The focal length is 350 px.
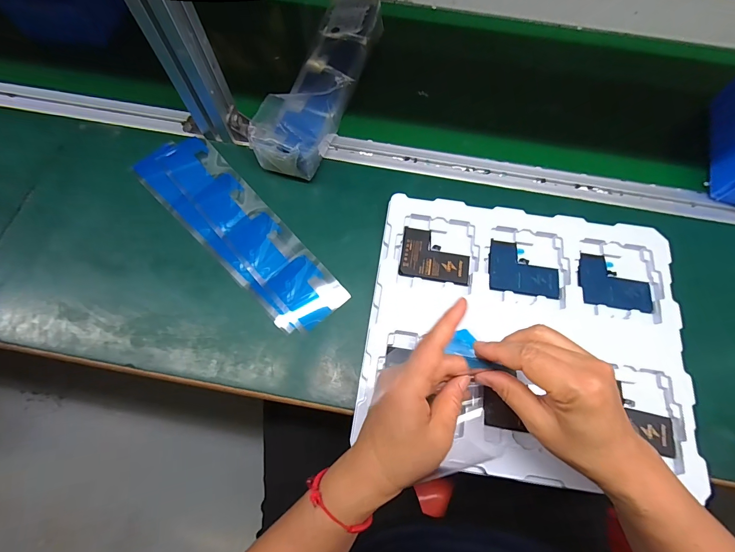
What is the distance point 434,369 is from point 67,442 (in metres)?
1.209

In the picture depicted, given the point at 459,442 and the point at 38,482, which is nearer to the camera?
the point at 459,442

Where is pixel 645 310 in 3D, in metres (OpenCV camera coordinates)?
(0.297, 0.037, 0.371)

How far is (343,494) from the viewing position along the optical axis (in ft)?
0.846

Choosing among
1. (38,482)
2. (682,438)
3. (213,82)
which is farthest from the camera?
(38,482)

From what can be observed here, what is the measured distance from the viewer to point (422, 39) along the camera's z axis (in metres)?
0.501

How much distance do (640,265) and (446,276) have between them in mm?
223

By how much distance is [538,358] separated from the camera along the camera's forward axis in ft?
0.819

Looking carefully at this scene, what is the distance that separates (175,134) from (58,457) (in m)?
1.009

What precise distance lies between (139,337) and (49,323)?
0.308 ft

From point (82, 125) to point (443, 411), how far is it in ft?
1.880

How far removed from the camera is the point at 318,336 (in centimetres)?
37.9

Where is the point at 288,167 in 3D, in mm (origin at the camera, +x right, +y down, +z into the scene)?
(-93, -129, 425)

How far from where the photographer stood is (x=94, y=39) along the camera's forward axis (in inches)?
23.51

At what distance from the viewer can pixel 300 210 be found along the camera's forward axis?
1.433 feet

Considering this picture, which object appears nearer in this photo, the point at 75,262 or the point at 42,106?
the point at 75,262

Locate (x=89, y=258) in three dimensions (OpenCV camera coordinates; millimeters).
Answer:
(-317, -21, 412)

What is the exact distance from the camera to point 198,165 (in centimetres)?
45.4

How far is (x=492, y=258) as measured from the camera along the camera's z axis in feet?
1.307

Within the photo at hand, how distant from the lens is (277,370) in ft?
1.191

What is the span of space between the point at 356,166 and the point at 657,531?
44.4 centimetres

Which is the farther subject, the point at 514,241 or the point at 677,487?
the point at 514,241

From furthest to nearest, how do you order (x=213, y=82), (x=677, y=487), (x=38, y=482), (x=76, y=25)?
(x=38, y=482) → (x=76, y=25) → (x=213, y=82) → (x=677, y=487)
